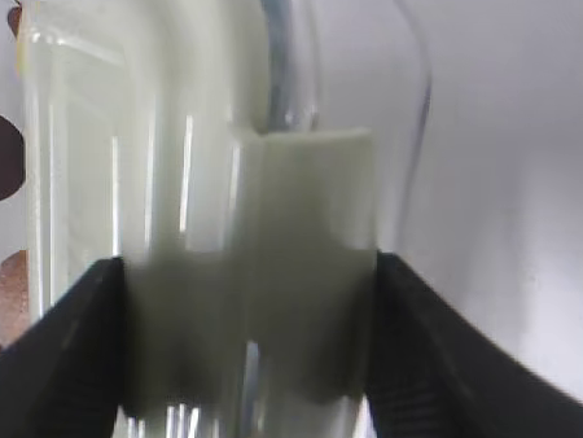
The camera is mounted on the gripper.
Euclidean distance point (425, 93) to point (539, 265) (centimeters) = 4.7
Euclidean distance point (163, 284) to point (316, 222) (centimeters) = 2.7
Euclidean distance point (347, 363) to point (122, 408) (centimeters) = 4.1
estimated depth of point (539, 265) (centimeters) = 13.8
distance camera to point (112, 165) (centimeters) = 11.2
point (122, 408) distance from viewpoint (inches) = 4.5
